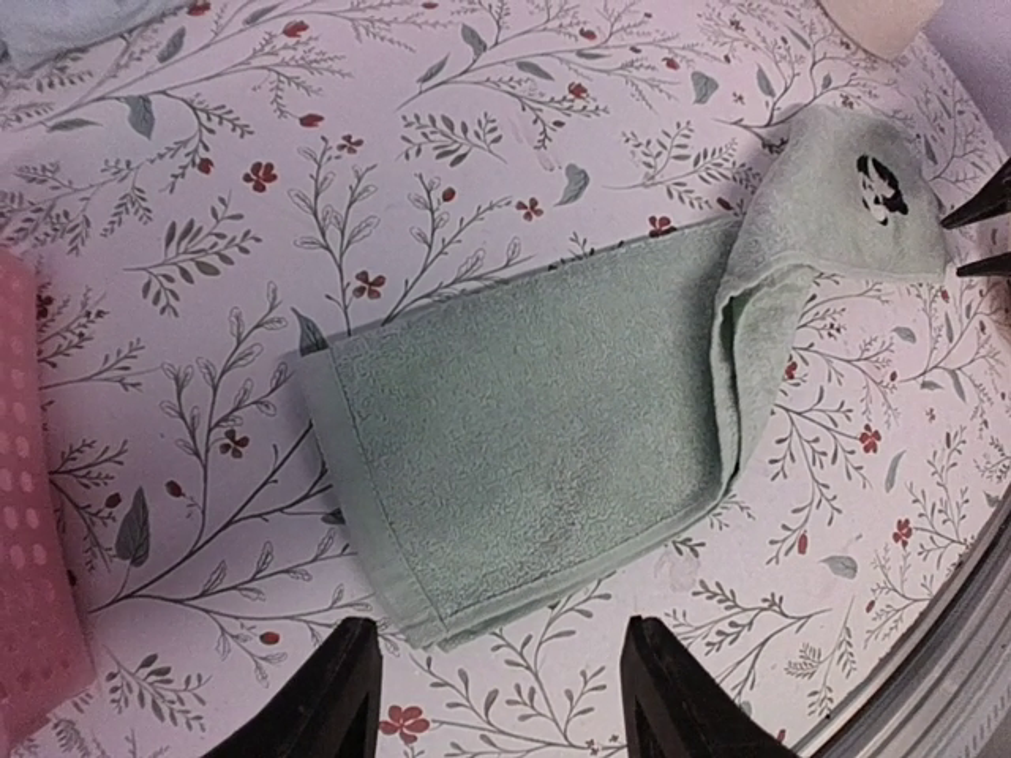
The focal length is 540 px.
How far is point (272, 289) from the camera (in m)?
0.215
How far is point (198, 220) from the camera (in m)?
0.215
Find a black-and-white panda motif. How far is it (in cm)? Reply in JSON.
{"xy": [879, 185], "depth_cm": 29.3}
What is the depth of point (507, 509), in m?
0.212
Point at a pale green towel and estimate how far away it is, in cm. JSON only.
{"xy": [528, 433], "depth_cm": 22.1}
